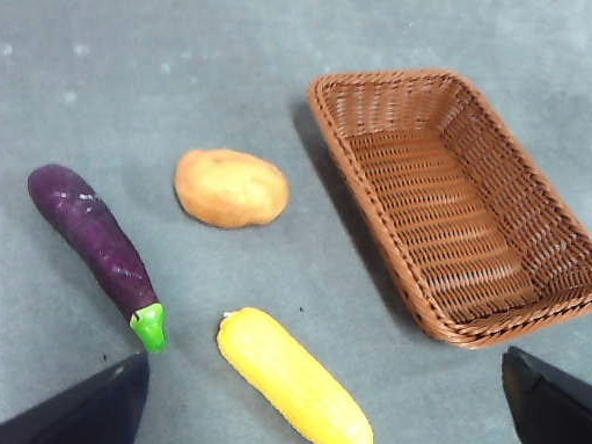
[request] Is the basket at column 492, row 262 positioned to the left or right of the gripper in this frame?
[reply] right
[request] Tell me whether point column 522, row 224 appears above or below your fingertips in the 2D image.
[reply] above
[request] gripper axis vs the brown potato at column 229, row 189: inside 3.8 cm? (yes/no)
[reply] no
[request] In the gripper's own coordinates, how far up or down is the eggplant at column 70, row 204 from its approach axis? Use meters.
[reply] down: 0.022 m
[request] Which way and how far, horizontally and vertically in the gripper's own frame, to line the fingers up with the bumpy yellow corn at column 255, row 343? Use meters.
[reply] left: 0.048 m, down: 0.103 m
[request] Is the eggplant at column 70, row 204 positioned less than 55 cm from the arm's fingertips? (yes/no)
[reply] yes
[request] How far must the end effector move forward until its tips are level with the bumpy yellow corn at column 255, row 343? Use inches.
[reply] 7.6 in
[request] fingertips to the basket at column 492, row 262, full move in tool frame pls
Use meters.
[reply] right: 0.155 m, down: 0.102 m, forward: 0.346 m
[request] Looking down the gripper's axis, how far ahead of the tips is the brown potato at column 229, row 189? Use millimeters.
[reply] 287 mm
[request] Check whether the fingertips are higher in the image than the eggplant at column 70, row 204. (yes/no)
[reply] no
